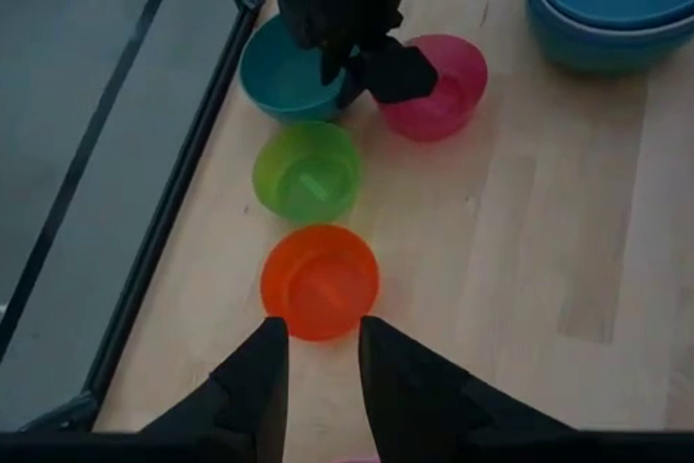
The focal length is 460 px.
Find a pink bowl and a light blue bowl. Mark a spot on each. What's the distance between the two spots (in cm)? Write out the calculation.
Pink bowl: pixel (427, 117), depth ≈ 51.8 cm
Light blue bowl: pixel (594, 52), depth ≈ 44.4 cm
Gap in the image plane ≈ 14.7 cm
Depth gap = 51.8 - 44.4 = 7.4 cm
Distance = √(gap in the image plane² + depth gap²) = √(14.7² + 7.4²) = 16.5 cm
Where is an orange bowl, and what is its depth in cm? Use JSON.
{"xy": [319, 277], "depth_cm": 49.8}
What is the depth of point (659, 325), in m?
0.397
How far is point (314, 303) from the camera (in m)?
0.490
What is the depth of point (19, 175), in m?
1.748
